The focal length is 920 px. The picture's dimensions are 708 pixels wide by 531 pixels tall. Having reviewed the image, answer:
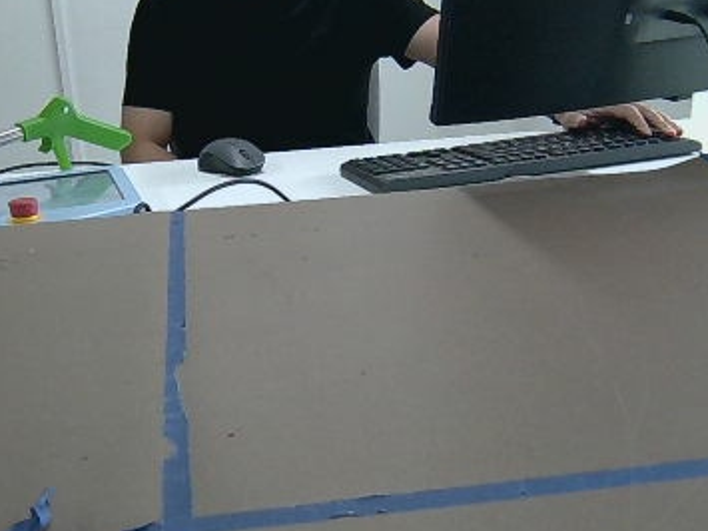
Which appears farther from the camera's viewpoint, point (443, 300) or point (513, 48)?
point (513, 48)

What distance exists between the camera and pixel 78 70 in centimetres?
243.9

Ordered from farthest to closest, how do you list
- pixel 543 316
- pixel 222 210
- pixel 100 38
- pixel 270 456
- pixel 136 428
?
pixel 100 38, pixel 222 210, pixel 543 316, pixel 136 428, pixel 270 456

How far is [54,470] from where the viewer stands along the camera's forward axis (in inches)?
12.76

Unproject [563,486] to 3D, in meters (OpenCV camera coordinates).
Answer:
(0.070, 0.074, 0.310)

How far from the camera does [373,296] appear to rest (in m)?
0.487

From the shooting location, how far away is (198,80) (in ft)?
5.421

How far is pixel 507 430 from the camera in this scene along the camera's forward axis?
34.6 cm

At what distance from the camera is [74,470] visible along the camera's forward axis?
324 millimetres

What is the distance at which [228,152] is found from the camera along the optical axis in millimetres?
1234

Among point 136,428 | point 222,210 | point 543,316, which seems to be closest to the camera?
point 136,428

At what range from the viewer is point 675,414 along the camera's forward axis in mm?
356

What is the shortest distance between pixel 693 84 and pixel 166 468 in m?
0.690

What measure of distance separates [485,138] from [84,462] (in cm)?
106.3

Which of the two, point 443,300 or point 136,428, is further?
point 443,300

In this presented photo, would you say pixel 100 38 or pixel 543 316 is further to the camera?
pixel 100 38

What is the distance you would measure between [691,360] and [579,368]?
0.048m

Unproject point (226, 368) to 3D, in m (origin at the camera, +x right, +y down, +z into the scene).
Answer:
(-0.057, 0.046, 0.404)

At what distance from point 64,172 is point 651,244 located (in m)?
0.778

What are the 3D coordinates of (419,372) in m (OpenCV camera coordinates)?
(0.028, 0.046, 0.398)

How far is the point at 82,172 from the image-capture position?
1117 mm

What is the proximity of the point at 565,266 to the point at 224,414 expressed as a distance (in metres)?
0.240

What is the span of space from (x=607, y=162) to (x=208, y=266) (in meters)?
0.769
